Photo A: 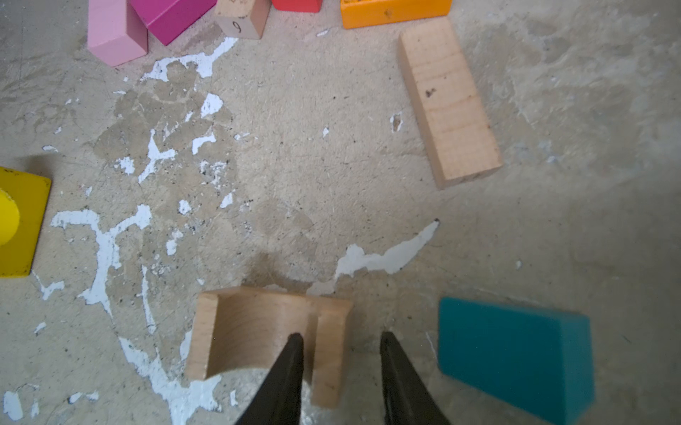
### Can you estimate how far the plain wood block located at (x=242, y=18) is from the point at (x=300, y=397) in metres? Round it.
0.18

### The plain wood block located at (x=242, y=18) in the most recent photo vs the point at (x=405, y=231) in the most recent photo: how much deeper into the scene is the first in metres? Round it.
0.02

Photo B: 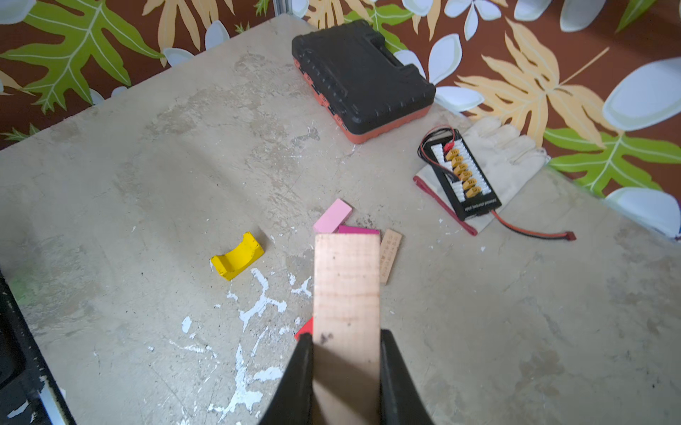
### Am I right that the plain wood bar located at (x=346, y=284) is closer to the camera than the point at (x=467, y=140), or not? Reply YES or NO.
YES

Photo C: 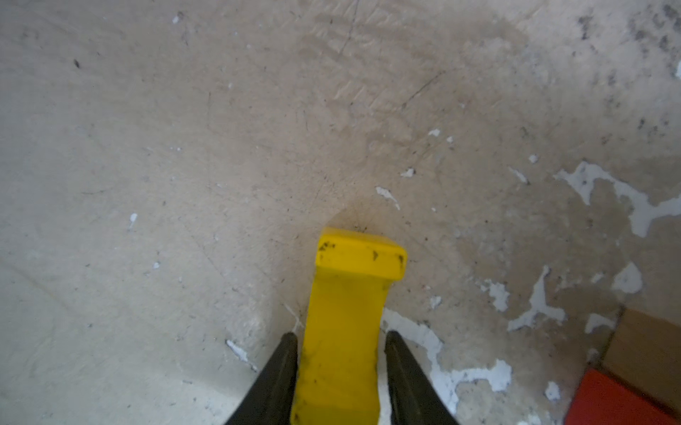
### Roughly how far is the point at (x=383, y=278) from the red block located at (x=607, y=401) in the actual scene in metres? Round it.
0.12

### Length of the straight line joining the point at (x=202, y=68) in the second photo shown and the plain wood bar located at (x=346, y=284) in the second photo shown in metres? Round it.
0.63

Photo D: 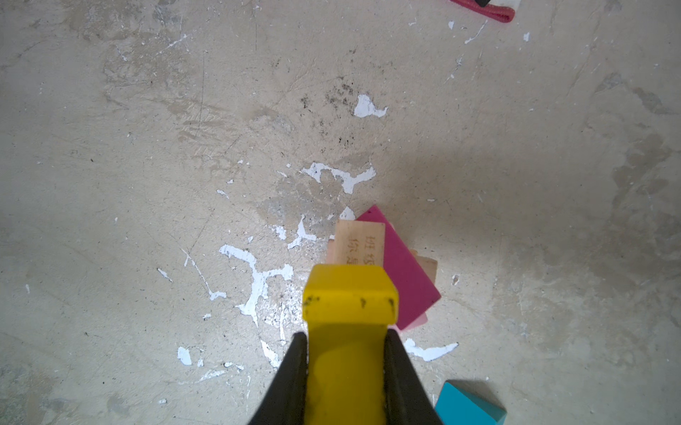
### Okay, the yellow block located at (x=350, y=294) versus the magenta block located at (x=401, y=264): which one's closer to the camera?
yellow block

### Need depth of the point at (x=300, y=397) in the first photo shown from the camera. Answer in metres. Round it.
0.09

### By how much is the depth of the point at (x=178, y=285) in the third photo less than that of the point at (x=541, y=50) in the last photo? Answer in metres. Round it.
0.13

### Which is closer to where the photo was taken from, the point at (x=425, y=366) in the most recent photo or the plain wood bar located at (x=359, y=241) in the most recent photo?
plain wood bar located at (x=359, y=241) in the most recent photo

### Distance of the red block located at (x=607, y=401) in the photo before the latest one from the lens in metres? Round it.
0.10

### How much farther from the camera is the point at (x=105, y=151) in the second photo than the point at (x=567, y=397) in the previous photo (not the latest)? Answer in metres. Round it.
0.30

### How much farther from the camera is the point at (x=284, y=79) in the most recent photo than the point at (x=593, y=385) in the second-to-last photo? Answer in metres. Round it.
0.12

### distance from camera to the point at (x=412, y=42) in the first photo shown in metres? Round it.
0.12

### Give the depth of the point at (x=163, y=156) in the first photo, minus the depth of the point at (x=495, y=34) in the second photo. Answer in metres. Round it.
-0.27

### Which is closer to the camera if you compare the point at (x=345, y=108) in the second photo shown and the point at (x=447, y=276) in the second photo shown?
point at (x=447, y=276) in the second photo shown

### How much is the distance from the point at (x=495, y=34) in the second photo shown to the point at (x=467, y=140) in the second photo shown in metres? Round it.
0.17

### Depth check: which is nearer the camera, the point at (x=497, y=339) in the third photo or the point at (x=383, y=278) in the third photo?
point at (x=383, y=278) in the third photo

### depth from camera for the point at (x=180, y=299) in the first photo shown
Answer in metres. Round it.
0.13

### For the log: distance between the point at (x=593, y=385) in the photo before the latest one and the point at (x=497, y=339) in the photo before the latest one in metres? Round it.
0.05

